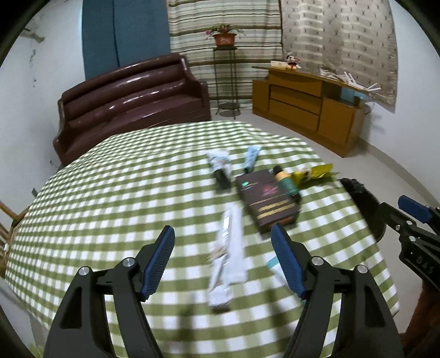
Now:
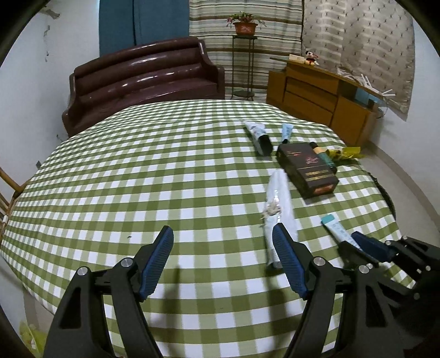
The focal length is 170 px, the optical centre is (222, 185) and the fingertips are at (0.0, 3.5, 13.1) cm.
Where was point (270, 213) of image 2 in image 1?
[214, 256]
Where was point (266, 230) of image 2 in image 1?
[212, 272]
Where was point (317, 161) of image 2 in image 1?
[276, 191]
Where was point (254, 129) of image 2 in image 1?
[214, 160]
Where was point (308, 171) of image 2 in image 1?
[262, 206]
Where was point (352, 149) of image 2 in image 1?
[323, 167]
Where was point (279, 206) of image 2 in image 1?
[226, 247]
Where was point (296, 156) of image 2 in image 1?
[251, 189]
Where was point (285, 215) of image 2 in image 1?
[233, 256]
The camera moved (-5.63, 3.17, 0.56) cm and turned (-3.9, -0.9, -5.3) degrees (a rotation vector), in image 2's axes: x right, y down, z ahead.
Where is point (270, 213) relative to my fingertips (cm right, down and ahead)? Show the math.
Match in image 1: (214, 256)
Lens distortion: small
Corrected for the turn = (214, 256) rotated by (3.9, 0.9, 5.3) degrees = (211, 242)
Shift in x = 211 - 270 = -59 px
Pixels from centre = 211 - 222 = -11 px
Depth = (focal length · move right - pixels from centre · move ahead) / shift = (170 · (-5.63) - (-11) · 0.56) / (-59) = (-957.1 - (-6.16)) / (-59) = -950.94 / (-59) = 16.1 cm
Right of the camera ≈ 4.7 cm
Down from the camera ≈ 2.7 cm
Offset = (right, down, depth) - fingertips = (4.7, 2.7, 16.1) - (0.0, 3.5, 13.1) = (4.7, -0.8, 3.0) cm
Between the fingers? no
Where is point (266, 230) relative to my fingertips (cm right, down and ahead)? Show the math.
Match in image 1: (212, 272)
Lens distortion: too large to triangulate
Estimated depth ≈ 15.1 cm
Right of the camera ≈ 4.1 cm
Down from the camera ≈ 4.2 cm
Offset = (right, down, depth) - fingertips = (4.1, 4.2, 15.1) - (0.0, 3.5, 13.1) = (4.1, 0.7, 2.0) cm
Between the fingers? no
